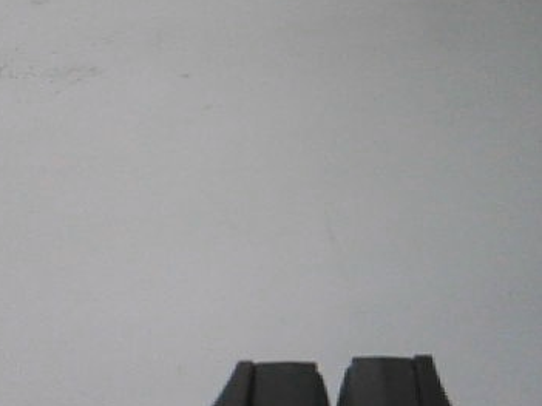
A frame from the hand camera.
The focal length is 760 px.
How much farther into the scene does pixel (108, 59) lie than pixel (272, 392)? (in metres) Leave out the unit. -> 2.01
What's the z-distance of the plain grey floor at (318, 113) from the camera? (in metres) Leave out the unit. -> 1.86
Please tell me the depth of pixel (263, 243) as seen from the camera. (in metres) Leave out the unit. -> 1.46
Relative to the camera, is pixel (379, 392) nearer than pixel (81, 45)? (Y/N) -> Y
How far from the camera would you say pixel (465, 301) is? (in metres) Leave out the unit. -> 1.31
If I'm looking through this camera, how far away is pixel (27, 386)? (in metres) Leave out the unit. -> 1.21
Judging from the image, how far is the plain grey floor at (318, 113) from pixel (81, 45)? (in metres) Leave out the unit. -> 0.76
